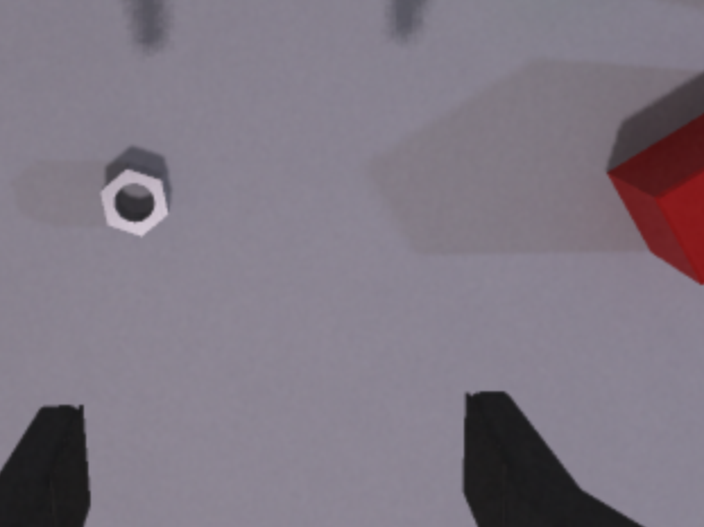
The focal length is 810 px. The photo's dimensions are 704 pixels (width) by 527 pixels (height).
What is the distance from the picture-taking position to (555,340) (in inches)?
11.68

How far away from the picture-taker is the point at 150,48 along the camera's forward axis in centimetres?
24.1

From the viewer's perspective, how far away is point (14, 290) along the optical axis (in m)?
0.261

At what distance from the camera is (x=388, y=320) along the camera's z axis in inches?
11.21

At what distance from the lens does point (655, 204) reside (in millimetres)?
252

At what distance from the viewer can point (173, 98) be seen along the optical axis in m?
0.248

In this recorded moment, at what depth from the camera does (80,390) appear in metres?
0.277
